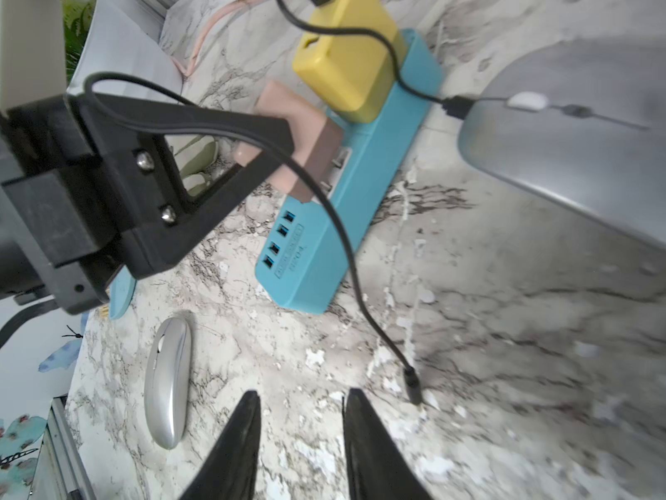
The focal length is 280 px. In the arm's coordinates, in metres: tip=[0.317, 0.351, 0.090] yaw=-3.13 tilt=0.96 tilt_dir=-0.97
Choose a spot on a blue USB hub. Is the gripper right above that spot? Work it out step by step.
Blue USB hub: pixel (302, 264)
Where the gripper would land: (386, 381)
Offset right in the image ≈ -0.030 m
Offset up in the image ≈ 0.059 m
Image right, in the arm's axes = (cos(yaw), sin(yaw)) = (cos(-3.13), sin(-3.13)) = (-1.000, -0.012)
Image up, in the arm's axes = (-sin(yaw), cos(yaw)) = (0.012, -1.000)
Move = offset right * image right + offset up * image up = -0.030 * (-1.000, -0.012) + 0.059 * (0.012, -1.000) = (0.031, -0.059) m
New position = tip + move = (0.317, 0.351) + (0.031, -0.059) = (0.348, 0.292) m
Distance to move = sqrt(0.031^2 + (-0.059)^2) = 0.067 m
Lined up (within 0.02 m)? 0.067 >= 0.02, so no
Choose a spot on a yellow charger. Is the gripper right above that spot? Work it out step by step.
Yellow charger: pixel (344, 66)
Where the gripper would land: (386, 381)
Offset right in the image ≈ 0.021 m (as if seen from straight overhead; perspective puts the point's pixel left of the landing spot)
Offset up in the image ≈ 0.130 m
Image right, in the arm's axes = (cos(yaw), sin(yaw)) = (cos(-3.13), sin(-3.13)) = (-1.000, -0.012)
Image up, in the arm's axes = (-sin(yaw), cos(yaw)) = (0.012, -1.000)
Move = offset right * image right + offset up * image up = 0.021 * (-1.000, -0.012) + 0.130 * (0.012, -1.000) = (-0.019, -0.130) m
New position = tip + move = (0.317, 0.351) + (-0.019, -0.130) = (0.298, 0.221) m
Distance to move = sqrt((-0.019)^2 + (-0.130)^2) = 0.131 m
Lined up (within 0.02 m)? 0.131 >= 0.02, so no
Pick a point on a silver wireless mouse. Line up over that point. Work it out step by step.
Silver wireless mouse: pixel (169, 358)
Where the gripper would land: (386, 381)
Offset right in the image ≈ -0.202 m
Offset up in the image ≈ 0.003 m
Image right, in the arm's axes = (cos(yaw), sin(yaw)) = (cos(-3.13), sin(-3.13)) = (-1.000, -0.012)
Image up, in the arm's axes = (-sin(yaw), cos(yaw)) = (0.012, -1.000)
Move = offset right * image right + offset up * image up = -0.202 * (-1.000, -0.012) + 0.003 * (0.012, -1.000) = (0.202, -0.001) m
New position = tip + move = (0.317, 0.351) + (0.202, -0.001) = (0.519, 0.350) m
Distance to move = sqrt(0.202^2 + (-0.001)^2) = 0.202 m
Lined up before moving (within 0.02 m)? 0.202 >= 0.02, so no
